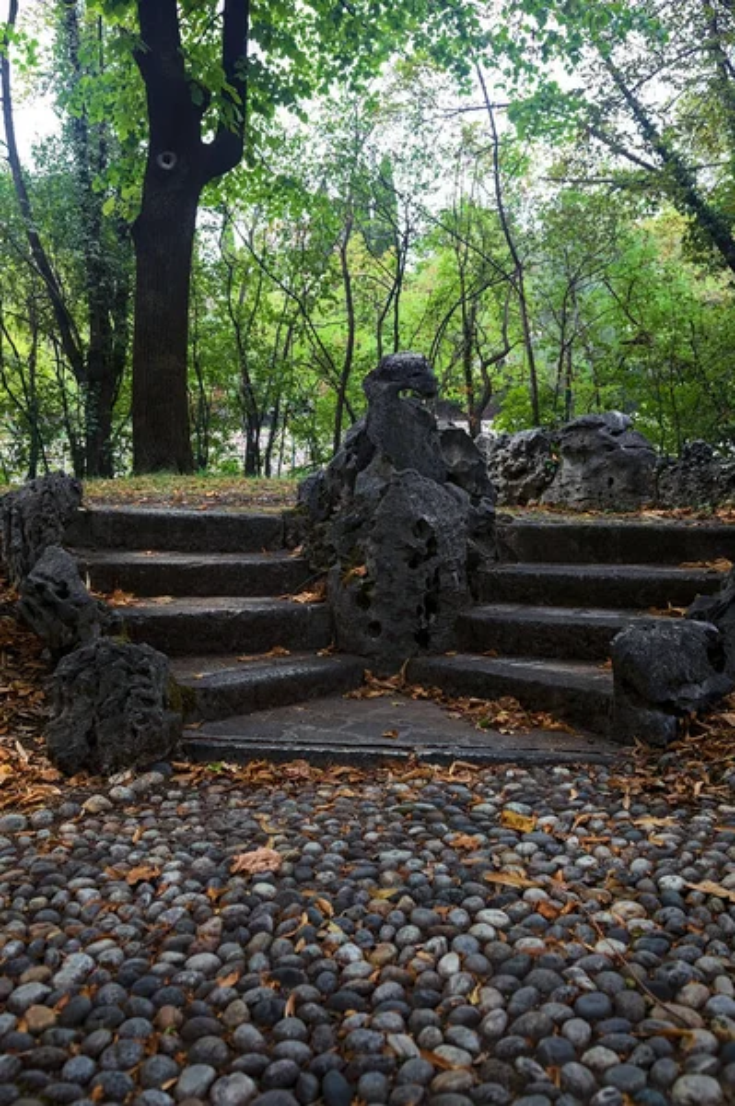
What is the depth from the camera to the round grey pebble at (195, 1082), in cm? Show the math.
Edge pixels: (176, 1082), (213, 1082)
Actual size across the line of sight ≈ 6.7 cm
Size in the image = 213 - 176 = 37 px
Focal length ≈ 860 px
Depth = focal length · actual size / size in the image = 860 · 6.7 / 37 = 155.7 cm
